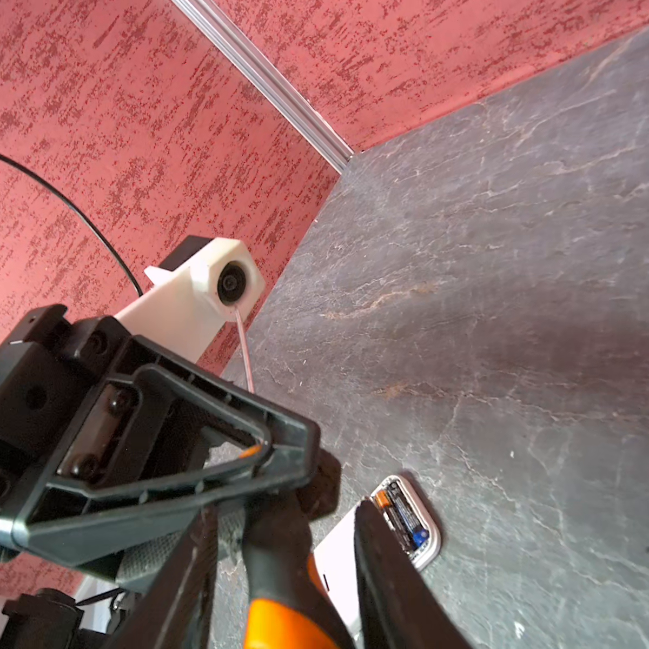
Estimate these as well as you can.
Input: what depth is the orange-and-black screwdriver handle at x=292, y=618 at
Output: 7.2 centimeters.
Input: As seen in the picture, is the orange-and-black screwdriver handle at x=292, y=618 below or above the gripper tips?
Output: Below.
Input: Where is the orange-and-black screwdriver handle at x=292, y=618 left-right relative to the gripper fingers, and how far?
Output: Right by 0.3 centimeters.
